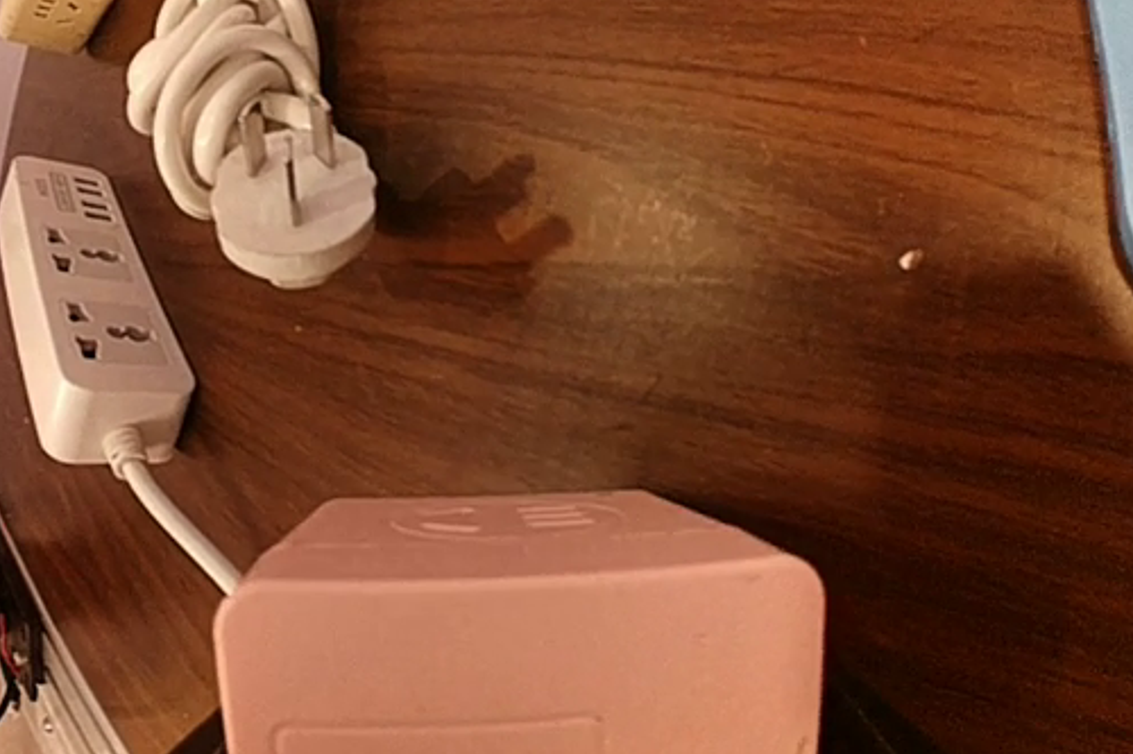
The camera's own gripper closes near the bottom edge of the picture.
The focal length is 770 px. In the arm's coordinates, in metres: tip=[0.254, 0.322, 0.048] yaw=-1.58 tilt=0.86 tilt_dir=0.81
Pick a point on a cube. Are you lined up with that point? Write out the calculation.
Cube: at (529, 687)
Going straight down, the gripper lands at: (551, 730)
Error right in the picture ≈ 0.017 m, after correcting for the viewing angle (in raw pixels, the point is left of the landing spot)
Error up in the picture ≈ 0.017 m
Picture right, in the arm's axes = (cos(yaw), sin(yaw)) = (cos(-1.58), sin(-1.58)) = (-0.009, -1.000)
Picture up, in the arm's axes = (-sin(yaw), cos(yaw)) = (1.000, -0.009)
Move = error right · picture right + error up · picture up = 0.017 · (-0.009, -1.000) + 0.017 · (1.000, -0.009) = (0.017, -0.017) m
New position = tip + move = (0.254, 0.322) + (0.017, -0.017) = (0.271, 0.305) m
Distance to move = √(0.017² + (-0.017)²) = 0.024 m
Lined up (within 0.02 m)? 0.024 ≥ 0.02, so no
